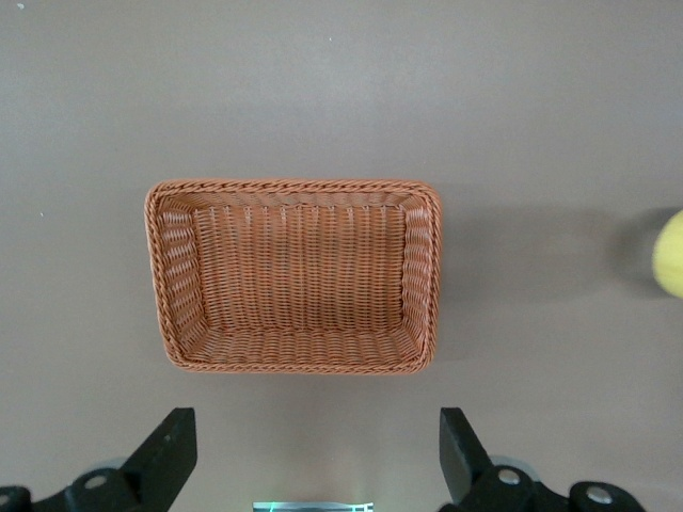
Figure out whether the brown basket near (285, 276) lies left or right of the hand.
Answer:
left
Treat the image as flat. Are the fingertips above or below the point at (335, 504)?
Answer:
above
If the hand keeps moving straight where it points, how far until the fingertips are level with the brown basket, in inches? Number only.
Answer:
15.4
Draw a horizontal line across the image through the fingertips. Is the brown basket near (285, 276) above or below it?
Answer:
above
